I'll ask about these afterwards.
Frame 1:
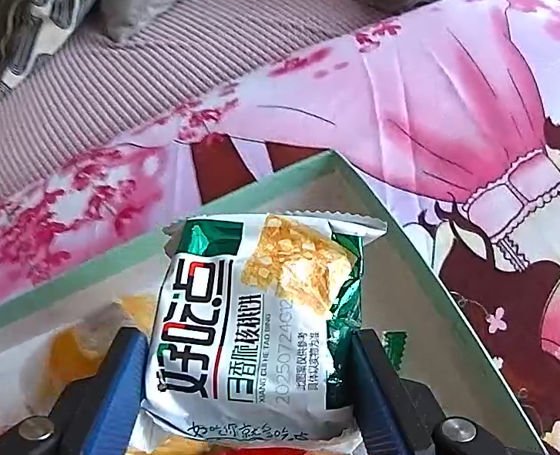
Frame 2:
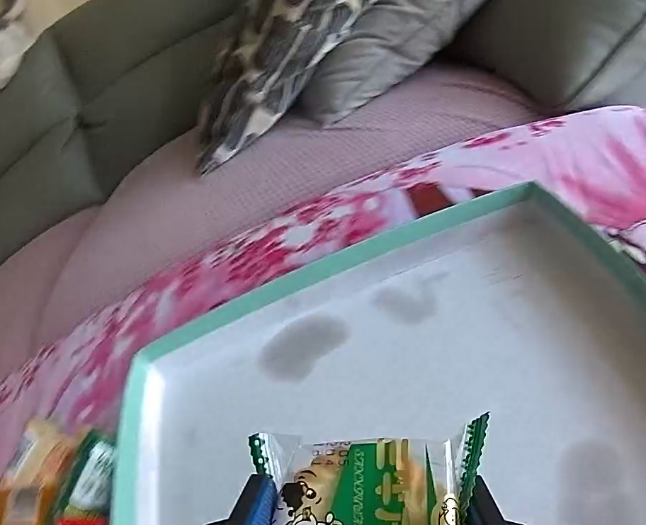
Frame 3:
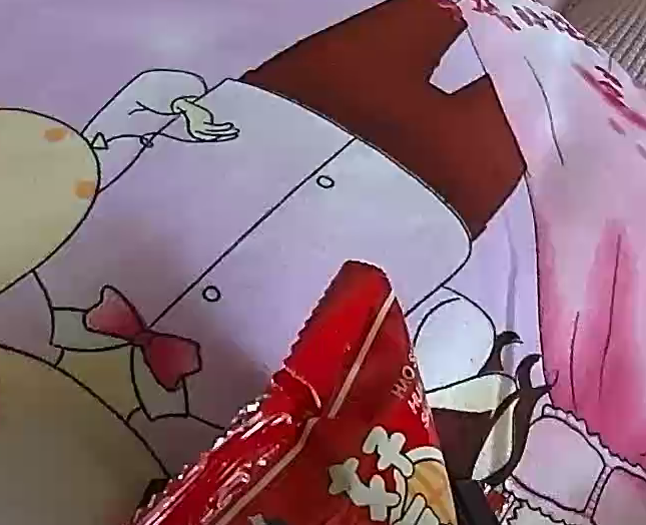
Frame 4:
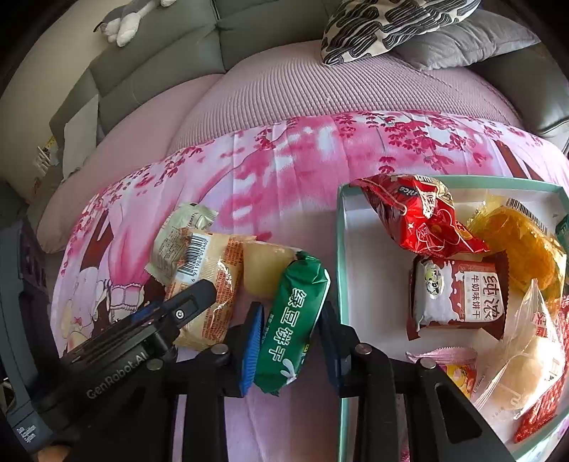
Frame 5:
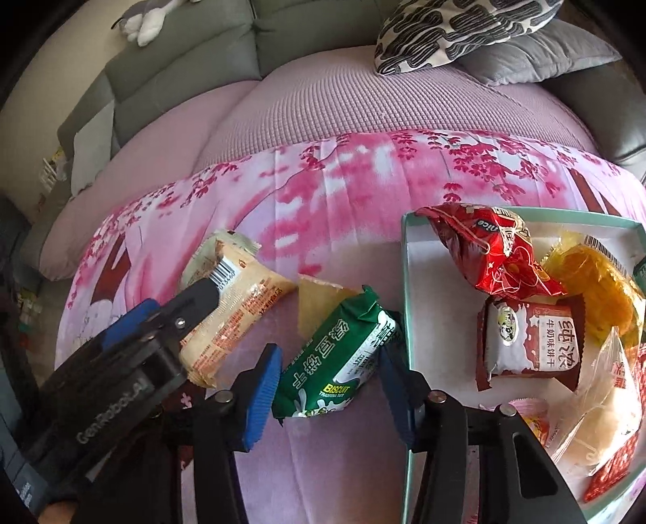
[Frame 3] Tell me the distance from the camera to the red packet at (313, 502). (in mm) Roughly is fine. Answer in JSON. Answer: {"answer_mm": 84}
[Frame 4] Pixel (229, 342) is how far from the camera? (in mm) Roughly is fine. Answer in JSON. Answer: {"answer_mm": 86}
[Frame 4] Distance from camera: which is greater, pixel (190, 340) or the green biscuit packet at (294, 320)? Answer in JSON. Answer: {"answer": "pixel (190, 340)"}
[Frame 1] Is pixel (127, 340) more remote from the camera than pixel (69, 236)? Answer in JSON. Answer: {"answer": false}
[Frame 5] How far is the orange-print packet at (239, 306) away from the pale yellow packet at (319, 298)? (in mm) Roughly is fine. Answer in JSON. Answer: {"answer_mm": 54}
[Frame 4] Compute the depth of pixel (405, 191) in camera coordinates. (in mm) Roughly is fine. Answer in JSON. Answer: {"answer_mm": 95}
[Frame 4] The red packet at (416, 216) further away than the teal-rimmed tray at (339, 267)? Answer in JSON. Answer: {"answer": false}
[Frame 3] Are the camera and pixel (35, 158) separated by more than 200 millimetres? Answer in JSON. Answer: {"answer": false}
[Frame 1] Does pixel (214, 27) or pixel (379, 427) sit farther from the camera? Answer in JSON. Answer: {"answer": "pixel (214, 27)"}
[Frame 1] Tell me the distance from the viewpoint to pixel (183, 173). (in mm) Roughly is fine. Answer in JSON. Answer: {"answer_mm": 289}
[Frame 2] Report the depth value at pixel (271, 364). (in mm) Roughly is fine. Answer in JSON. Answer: {"answer_mm": 257}
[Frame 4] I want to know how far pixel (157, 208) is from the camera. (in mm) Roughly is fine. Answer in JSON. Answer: {"answer_mm": 238}
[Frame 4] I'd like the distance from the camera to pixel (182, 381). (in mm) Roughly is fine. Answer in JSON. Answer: {"answer_mm": 64}
